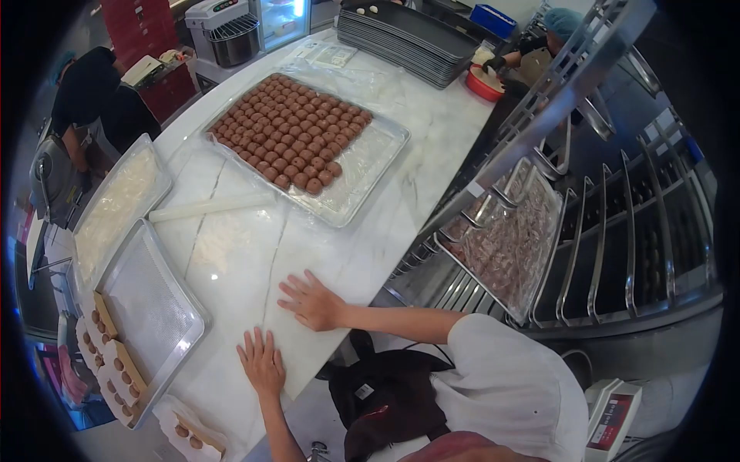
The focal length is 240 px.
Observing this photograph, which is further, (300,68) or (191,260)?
(300,68)

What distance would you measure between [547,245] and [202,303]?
3.551 feet

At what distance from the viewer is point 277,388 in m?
0.41

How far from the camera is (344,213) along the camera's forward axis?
1.920 ft

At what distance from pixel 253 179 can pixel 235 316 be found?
1.147 feet

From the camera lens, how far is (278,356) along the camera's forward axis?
1.485ft

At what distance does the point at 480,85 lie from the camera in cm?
84.1

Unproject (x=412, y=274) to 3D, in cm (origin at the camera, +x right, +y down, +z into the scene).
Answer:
(26.5, 27.7, 149.5)

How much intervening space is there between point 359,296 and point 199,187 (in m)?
0.54

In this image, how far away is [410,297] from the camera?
4.533ft

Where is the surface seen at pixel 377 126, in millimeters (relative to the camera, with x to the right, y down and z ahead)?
(19, -336, 704)

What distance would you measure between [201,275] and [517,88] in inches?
55.06

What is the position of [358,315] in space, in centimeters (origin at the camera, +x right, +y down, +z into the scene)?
(-2.8, 18.1, 48.7)

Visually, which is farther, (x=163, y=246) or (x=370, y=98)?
(x=370, y=98)

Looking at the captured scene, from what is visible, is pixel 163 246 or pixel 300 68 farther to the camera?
pixel 300 68

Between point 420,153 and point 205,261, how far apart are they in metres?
0.70

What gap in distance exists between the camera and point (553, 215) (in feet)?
2.38

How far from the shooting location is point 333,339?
49.1cm

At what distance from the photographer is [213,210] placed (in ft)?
1.75

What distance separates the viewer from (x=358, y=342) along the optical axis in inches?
49.87

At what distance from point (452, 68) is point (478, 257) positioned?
2.355 feet
